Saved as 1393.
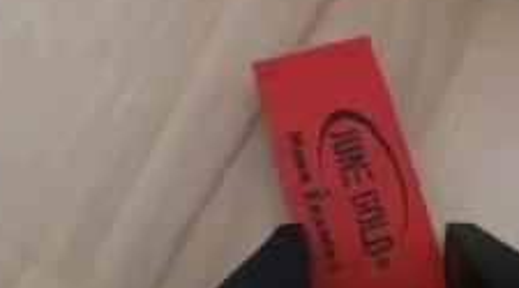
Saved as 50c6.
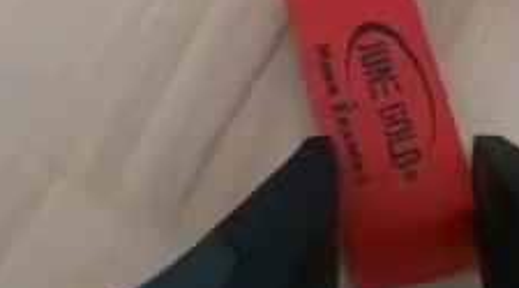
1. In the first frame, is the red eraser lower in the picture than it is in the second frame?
yes
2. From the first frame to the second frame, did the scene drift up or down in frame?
up
